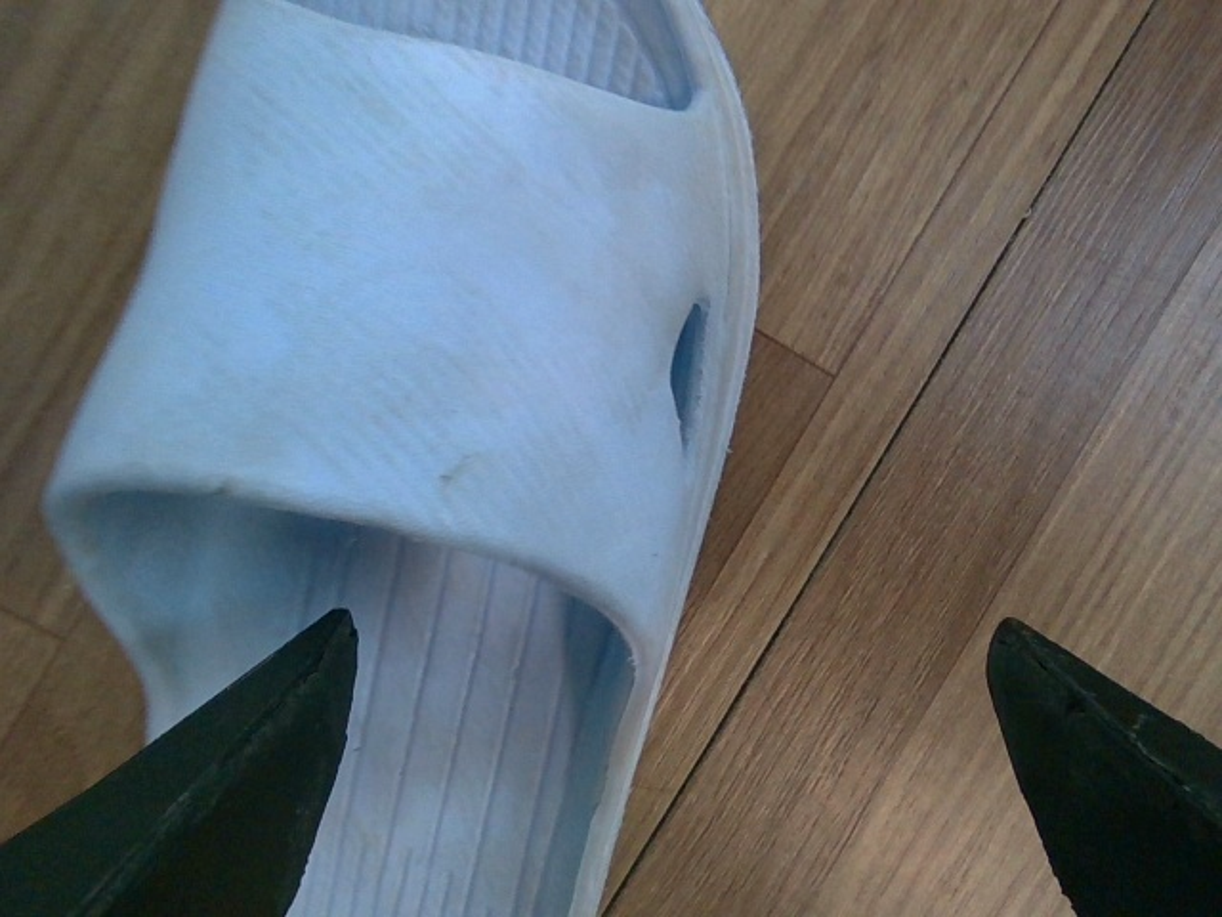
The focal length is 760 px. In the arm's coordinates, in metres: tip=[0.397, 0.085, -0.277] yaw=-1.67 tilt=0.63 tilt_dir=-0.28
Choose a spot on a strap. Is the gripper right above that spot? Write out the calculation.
Strap: pixel (419, 285)
Going straight down, the gripper lands at: (656, 629)
Offset right in the picture ≈ -0.032 m
Offset up in the picture ≈ 0.041 m
Picture right, in the arm's axes = (cos(yaw), sin(yaw)) = (cos(-1.67), sin(-1.67)) = (-0.099, -0.995)
Picture up, in the arm's axes = (-sin(yaw), cos(yaw)) = (0.995, -0.099)
Move = offset right × picture right + offset up × picture up = -0.032 × (-0.099, -0.995) + 0.041 × (0.995, -0.099) = (0.044, 0.028) m
Goal = tip + move = (0.397, 0.085) + (0.044, 0.028) = (0.441, 0.113) m
Distance to move = √(0.044² + 0.028²) = 0.052 m
Lined up (within 0.02 m)? 0.052 ≥ 0.02, so no
